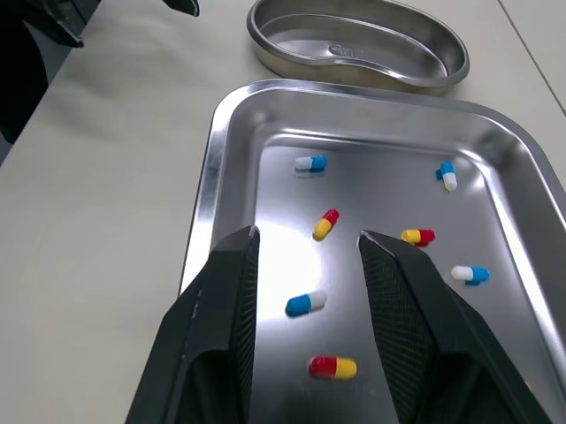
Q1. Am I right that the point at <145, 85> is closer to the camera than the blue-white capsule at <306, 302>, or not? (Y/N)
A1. N

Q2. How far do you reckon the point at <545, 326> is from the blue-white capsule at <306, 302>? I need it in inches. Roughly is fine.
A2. 5 inches

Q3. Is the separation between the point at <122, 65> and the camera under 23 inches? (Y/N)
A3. Y

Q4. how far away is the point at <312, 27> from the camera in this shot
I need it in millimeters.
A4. 305 millimeters

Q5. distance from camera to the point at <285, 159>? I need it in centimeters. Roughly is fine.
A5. 23 centimeters

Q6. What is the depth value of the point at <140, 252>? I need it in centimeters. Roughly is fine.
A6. 18 centimeters

